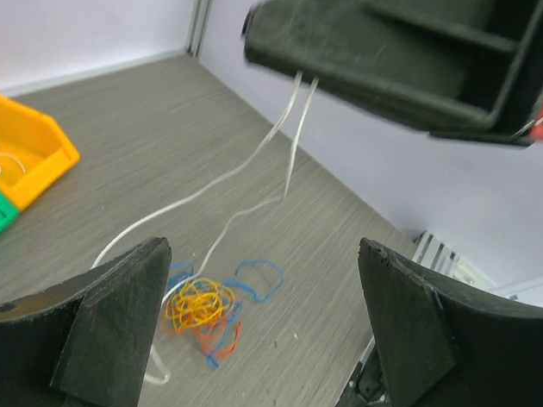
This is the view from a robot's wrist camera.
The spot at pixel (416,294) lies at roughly 9.2 centimeters from the camera.
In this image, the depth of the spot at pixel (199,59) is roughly 87.3 centimeters.
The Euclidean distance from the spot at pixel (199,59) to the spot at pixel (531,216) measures 81.3 centimeters.
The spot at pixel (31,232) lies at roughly 44.2 centimeters from the camera.
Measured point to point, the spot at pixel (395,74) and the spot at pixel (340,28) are 2.2 centimeters apart.
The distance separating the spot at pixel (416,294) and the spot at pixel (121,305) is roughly 8.5 centimeters.
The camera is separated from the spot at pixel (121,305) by 10.0 centimeters.
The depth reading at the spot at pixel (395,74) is 10.6 centimeters.
